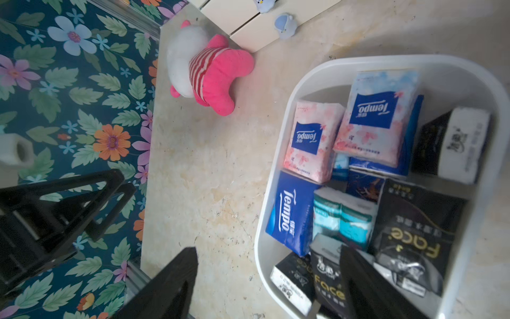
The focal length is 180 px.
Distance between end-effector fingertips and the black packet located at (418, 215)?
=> 4.4 in
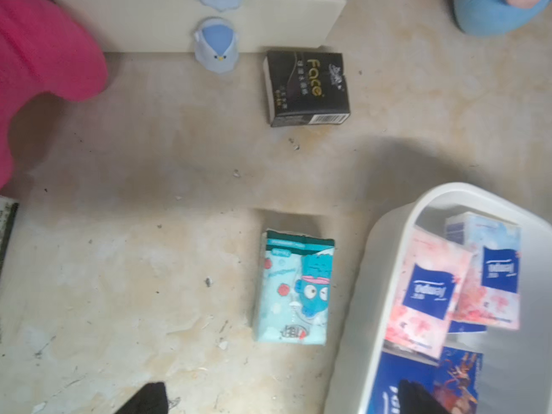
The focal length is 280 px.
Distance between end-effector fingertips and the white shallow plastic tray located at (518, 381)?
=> 9.5 in
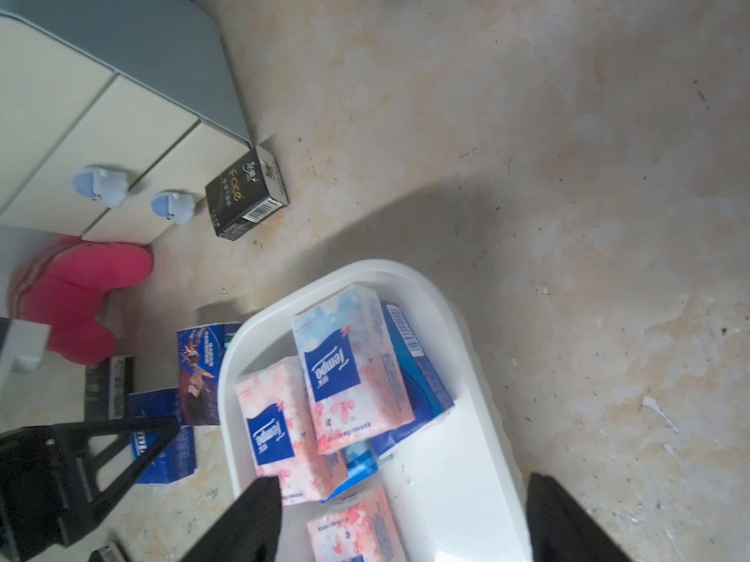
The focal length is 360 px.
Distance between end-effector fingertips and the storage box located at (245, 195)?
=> 9.9 in
